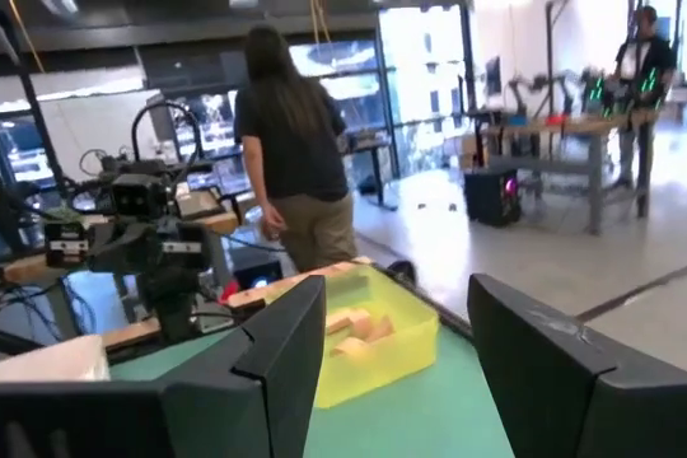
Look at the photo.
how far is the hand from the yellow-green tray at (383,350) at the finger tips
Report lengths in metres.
roughly 0.399 m

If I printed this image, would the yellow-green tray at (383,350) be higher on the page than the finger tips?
no

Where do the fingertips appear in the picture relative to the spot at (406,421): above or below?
above

